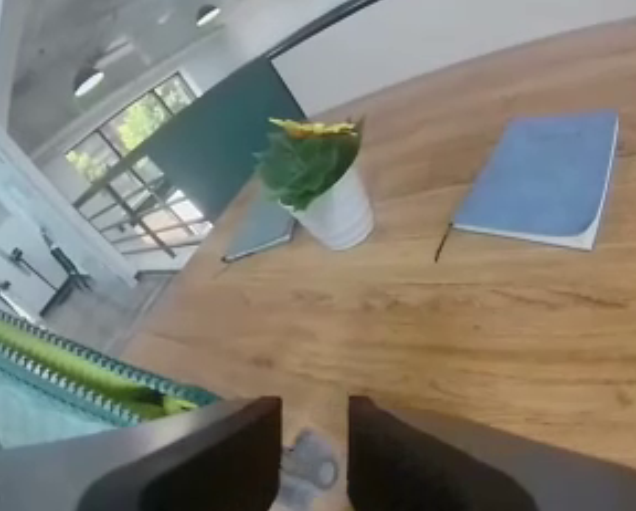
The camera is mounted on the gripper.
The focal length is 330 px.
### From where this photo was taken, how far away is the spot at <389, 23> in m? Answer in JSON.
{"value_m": 0.660}

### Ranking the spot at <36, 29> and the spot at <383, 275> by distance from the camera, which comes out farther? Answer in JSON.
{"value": "spot at <36, 29>"}

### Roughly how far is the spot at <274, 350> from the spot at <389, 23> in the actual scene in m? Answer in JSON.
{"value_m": 0.735}

